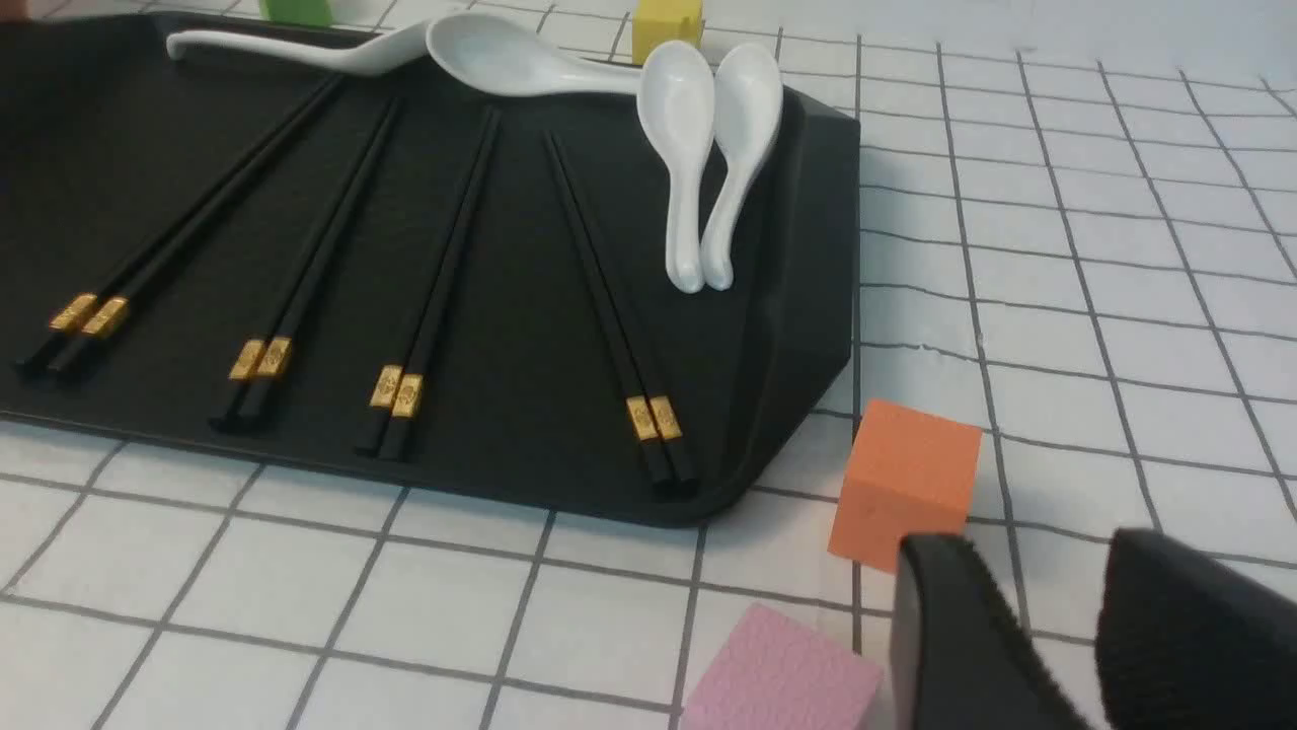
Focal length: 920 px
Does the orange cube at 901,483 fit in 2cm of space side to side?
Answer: no
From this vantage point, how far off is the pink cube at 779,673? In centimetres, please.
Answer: about 23.5cm
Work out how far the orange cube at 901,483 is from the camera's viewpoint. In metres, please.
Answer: about 0.263m
